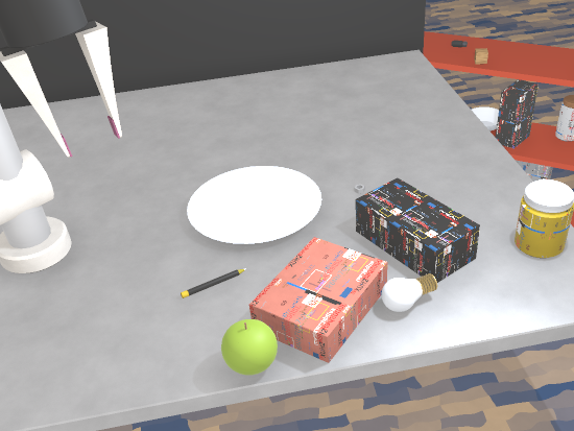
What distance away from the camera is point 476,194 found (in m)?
1.119

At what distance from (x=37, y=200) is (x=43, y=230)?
59mm

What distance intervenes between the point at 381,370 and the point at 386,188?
315 mm

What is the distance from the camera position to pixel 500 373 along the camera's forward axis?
5.157 ft

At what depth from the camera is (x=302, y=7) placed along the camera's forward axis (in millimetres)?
1527

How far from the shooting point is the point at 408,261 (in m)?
0.972

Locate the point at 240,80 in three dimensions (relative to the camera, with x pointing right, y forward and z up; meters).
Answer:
(-0.110, 1.569, 0.319)

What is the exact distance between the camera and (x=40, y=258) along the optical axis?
103.2 cm

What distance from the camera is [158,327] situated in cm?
92.2

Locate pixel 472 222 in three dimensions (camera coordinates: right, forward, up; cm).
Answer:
(27.2, 95.0, -1.1)

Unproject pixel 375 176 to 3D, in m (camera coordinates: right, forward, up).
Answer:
(0.161, 1.189, 0.070)

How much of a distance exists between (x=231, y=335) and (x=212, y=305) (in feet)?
0.473

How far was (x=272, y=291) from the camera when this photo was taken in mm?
888

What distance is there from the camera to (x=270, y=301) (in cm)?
87.3

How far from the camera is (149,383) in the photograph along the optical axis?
84.0cm
